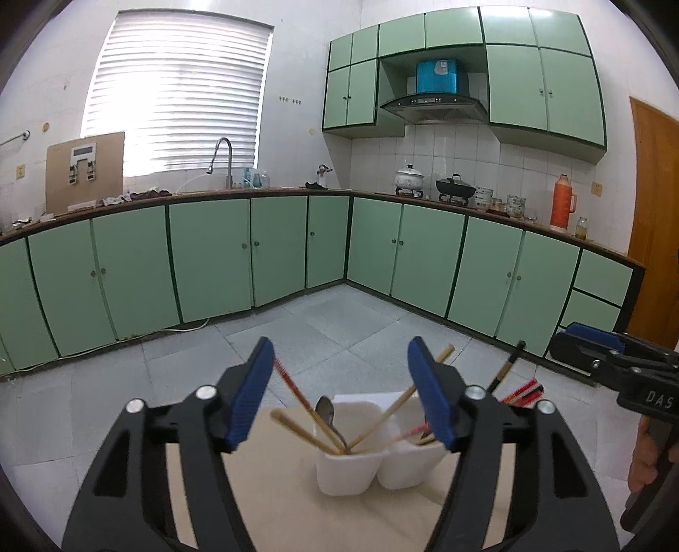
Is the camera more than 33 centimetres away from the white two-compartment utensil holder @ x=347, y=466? No.
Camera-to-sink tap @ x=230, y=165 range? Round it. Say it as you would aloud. One hundred sixty-three centimetres.
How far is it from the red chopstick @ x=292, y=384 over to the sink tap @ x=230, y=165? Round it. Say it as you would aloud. One hundred eighty-four centimetres.
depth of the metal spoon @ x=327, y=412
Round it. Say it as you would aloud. Twenty-four centimetres.
